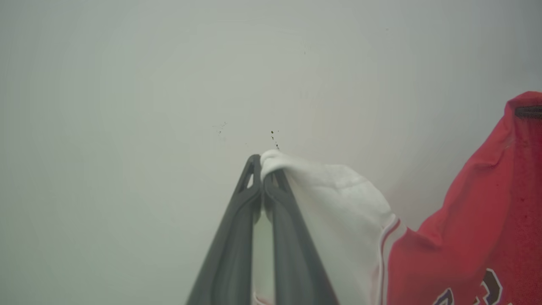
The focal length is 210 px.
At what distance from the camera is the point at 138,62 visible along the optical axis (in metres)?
0.359

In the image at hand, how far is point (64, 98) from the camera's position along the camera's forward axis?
0.346 metres

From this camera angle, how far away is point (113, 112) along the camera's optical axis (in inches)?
14.14

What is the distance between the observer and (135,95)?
36.2cm

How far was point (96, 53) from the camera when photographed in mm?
348

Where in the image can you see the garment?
[465, 237]

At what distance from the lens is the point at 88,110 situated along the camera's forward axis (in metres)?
0.352

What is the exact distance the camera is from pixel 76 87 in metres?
0.347

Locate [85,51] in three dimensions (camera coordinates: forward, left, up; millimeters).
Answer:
(345, 323, 165)

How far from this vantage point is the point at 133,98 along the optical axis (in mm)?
361
